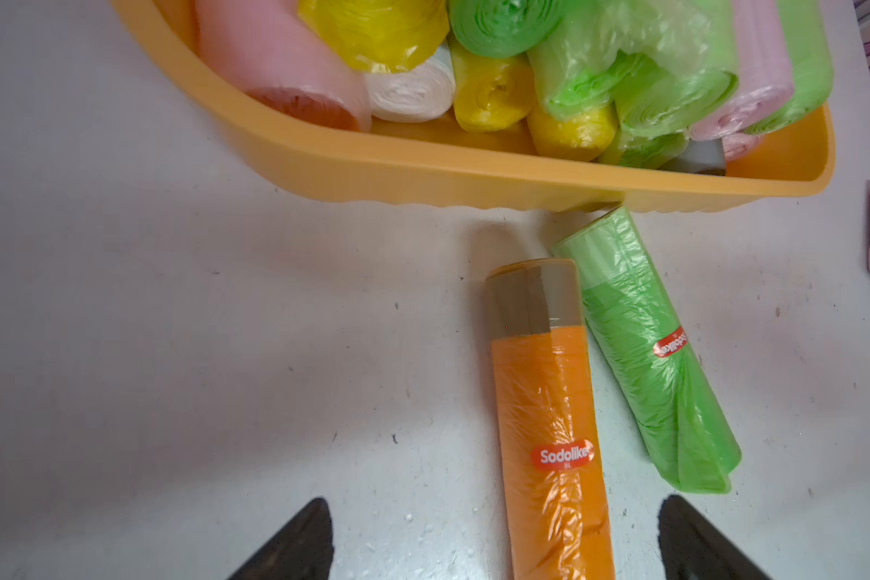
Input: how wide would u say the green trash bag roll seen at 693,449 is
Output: ~41 millimetres.
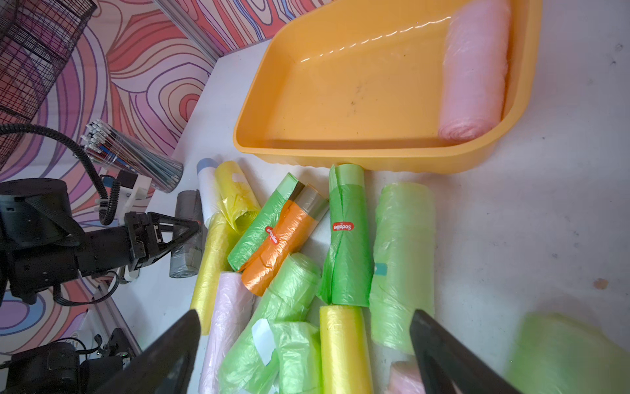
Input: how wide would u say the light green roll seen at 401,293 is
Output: ~51 millimetres.
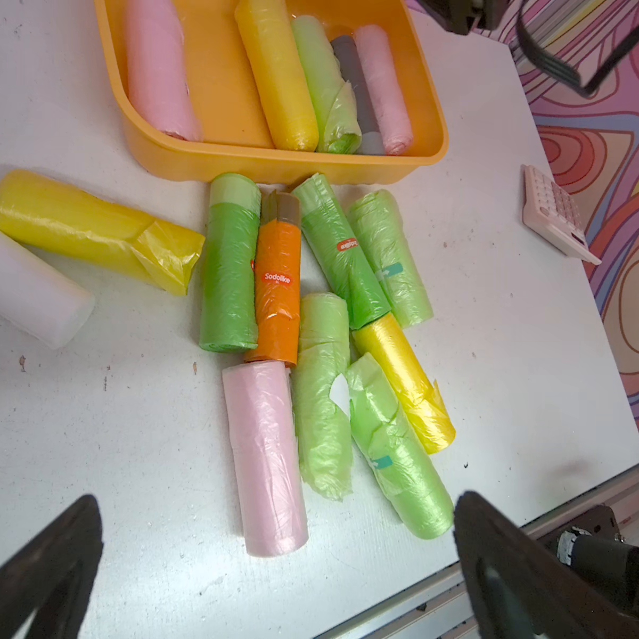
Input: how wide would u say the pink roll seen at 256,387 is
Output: ~48 millimetres.
